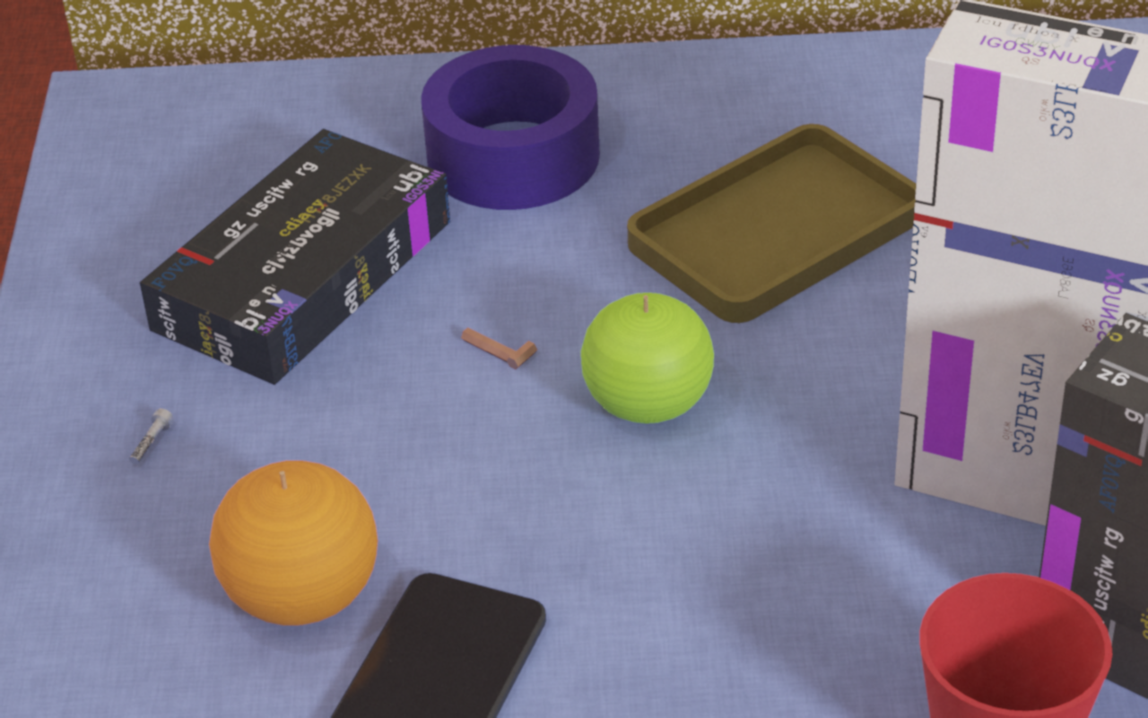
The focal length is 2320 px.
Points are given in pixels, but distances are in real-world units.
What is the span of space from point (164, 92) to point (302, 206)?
21.4 cm

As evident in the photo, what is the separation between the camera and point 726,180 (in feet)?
4.699

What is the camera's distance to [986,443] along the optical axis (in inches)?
46.99

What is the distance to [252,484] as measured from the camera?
3.781 feet

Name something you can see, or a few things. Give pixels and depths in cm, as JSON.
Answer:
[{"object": "box", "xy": [296, 255], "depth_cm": 134.6}]

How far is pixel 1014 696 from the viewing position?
3.645 feet

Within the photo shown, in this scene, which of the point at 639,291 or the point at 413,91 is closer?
the point at 639,291

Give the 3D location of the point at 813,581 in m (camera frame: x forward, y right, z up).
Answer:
(1.191, 0.123, -0.114)

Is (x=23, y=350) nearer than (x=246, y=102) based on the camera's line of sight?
Yes

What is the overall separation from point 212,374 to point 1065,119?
20.68 inches

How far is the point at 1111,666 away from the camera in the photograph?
3.694 feet

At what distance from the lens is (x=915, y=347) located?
1.172m

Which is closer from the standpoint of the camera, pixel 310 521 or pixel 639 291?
pixel 310 521

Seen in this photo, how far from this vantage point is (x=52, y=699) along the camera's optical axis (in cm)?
115.1

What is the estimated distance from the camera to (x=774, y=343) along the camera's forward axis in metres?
1.330

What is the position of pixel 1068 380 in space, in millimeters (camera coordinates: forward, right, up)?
(1038, 221, -9)

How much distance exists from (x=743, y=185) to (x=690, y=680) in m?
0.398

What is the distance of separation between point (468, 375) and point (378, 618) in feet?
0.616
